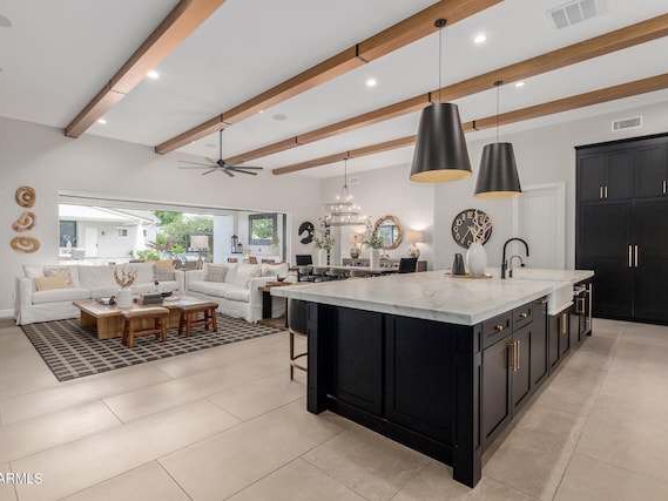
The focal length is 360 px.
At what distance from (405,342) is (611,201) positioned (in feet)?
17.7

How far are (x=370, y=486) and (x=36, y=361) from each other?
3.74 metres

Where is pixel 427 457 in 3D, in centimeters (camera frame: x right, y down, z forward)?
(54, 118, 203)

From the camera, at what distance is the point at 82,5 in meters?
3.16

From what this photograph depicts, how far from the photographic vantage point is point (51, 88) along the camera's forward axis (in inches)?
191

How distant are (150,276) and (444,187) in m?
6.31

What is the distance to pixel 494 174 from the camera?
3.75m

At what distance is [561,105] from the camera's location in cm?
520

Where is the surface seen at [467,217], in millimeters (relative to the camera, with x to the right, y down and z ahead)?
(2741, -671, 7291)

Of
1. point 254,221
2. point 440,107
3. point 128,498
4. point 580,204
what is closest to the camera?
point 128,498

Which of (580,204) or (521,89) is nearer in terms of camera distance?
(521,89)

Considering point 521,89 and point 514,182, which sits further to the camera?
point 521,89

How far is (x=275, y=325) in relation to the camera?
17.3 feet

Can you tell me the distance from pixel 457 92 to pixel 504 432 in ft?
13.2

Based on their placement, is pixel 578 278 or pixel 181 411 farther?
pixel 578 278

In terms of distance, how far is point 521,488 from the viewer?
5.80 feet

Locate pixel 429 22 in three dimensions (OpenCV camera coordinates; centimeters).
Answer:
(83, -199, 312)

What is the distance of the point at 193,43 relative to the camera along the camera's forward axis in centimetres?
375

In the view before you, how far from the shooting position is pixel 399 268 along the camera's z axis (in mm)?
7832

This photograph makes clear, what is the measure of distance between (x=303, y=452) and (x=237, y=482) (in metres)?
0.41

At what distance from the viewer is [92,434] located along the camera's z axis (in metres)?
2.28

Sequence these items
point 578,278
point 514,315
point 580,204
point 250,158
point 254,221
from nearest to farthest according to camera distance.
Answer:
point 514,315 → point 578,278 → point 580,204 → point 250,158 → point 254,221

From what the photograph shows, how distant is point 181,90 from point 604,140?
21.4 feet
